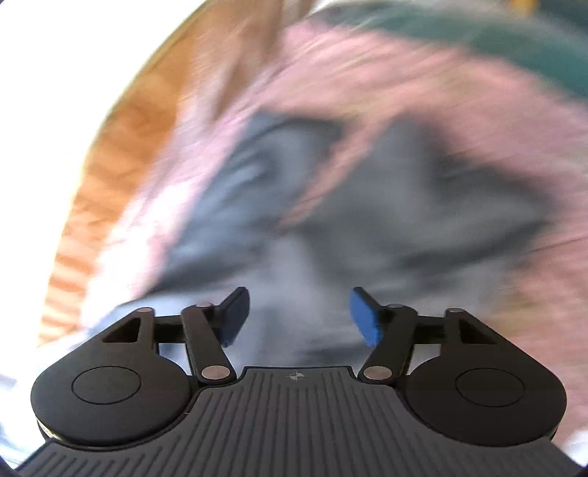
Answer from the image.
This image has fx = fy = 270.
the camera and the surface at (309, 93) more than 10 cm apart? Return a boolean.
true

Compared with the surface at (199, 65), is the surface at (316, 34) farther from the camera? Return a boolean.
false

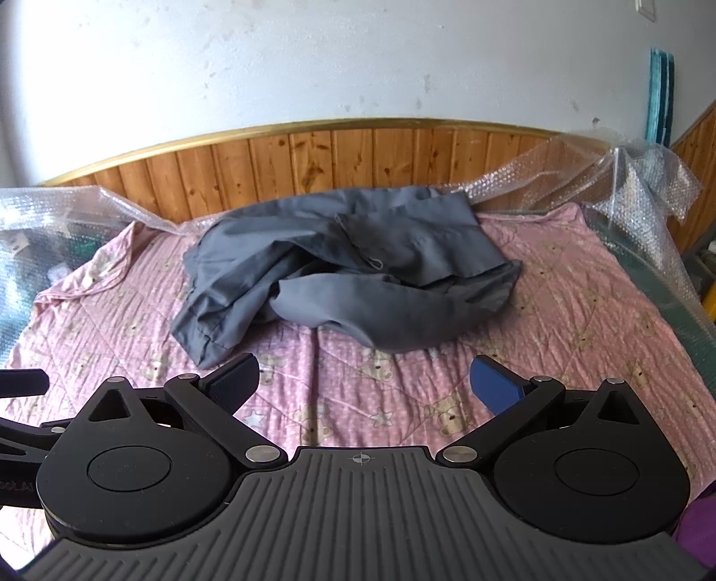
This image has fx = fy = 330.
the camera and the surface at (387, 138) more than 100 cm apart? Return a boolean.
false

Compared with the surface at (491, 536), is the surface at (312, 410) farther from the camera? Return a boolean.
true

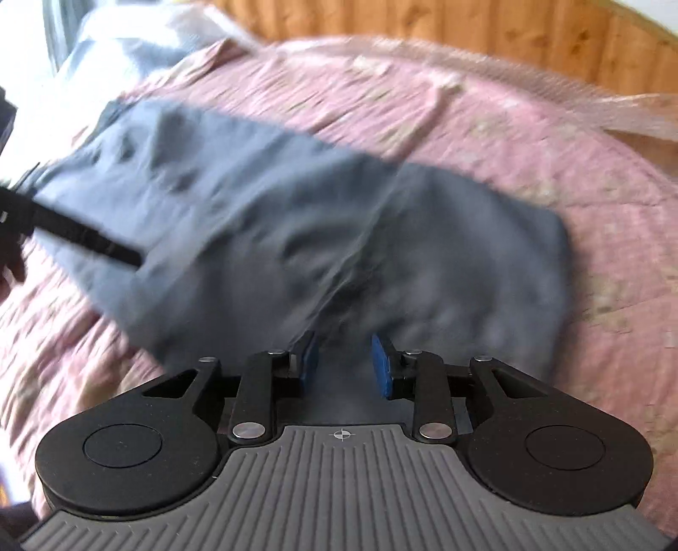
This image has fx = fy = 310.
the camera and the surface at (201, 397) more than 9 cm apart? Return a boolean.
false

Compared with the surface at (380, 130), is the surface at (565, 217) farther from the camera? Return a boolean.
false

